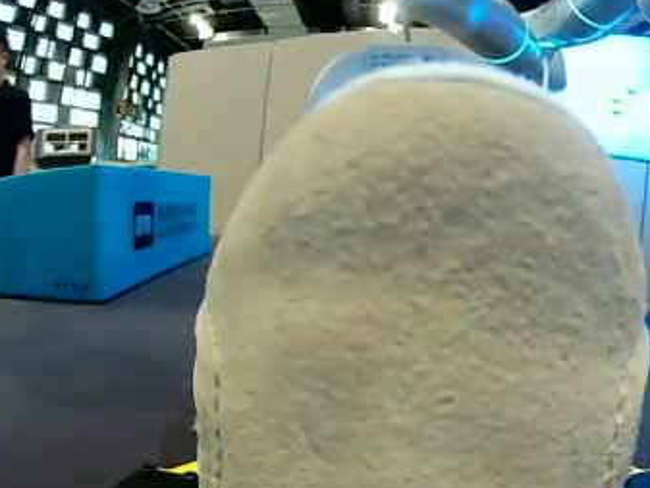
| camera range to pixel (201, 218) (cm) | 69.2 |
| pixel (130, 68) z-depth (cm) | 572.2 |
| viewer distance to pixel (159, 425) (cm) | 17.7 |
| camera-to-pixel (184, 342) distance (cm) | 29.2 |
| distance camera to pixel (193, 78) (cm) | 251.7 |
| pixel (639, 203) z-depth (cm) | 193.7 |
| pixel (193, 78) to pixel (201, 218) dist (cm) | 223.4 |
| pixel (548, 411) z distance from camera (cm) | 4.0 |
